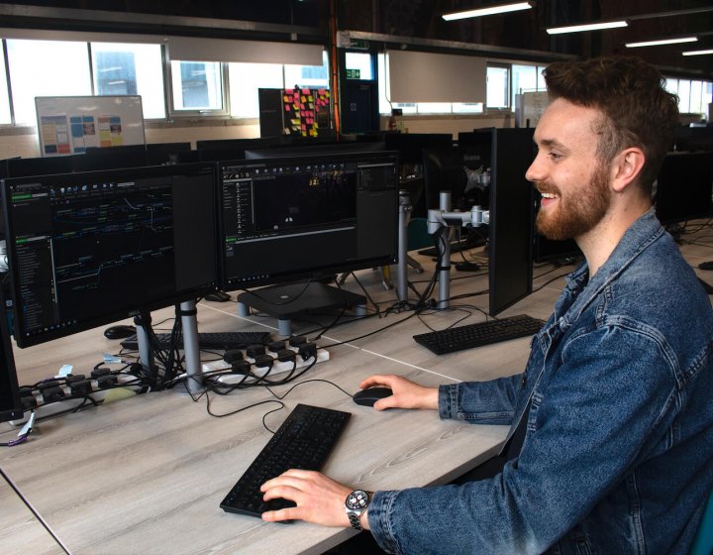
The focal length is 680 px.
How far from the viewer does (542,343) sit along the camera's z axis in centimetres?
123

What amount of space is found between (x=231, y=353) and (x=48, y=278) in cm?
53

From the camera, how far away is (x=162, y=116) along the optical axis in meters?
7.39

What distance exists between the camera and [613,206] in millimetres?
1142

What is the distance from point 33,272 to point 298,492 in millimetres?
715

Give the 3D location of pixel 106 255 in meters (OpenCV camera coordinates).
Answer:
(-0.56, -0.05, 1.51)

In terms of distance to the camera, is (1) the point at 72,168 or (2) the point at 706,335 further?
(1) the point at 72,168

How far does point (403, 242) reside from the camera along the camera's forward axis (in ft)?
7.91

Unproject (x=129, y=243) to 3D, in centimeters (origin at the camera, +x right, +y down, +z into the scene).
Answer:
(-52, -8, 155)

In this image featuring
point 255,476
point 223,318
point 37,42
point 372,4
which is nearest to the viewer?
point 255,476

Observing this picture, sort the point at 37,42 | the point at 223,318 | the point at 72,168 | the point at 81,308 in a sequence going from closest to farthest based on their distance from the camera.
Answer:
the point at 81,308 < the point at 223,318 < the point at 72,168 < the point at 37,42

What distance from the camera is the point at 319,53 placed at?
8.46 meters

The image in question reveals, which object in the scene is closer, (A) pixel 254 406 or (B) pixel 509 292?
(A) pixel 254 406

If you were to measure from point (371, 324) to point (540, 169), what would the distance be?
111cm

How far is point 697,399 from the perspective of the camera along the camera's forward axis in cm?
101

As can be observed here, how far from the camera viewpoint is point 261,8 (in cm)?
784

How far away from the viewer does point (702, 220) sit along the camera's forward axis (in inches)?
171

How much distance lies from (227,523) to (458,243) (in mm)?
2420

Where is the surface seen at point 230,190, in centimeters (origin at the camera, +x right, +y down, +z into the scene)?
(-35, -24, 186)

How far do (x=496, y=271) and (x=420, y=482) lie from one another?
0.85 meters

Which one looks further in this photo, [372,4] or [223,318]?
[372,4]

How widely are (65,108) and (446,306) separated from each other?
5.51 m

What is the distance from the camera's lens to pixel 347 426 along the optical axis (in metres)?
1.47
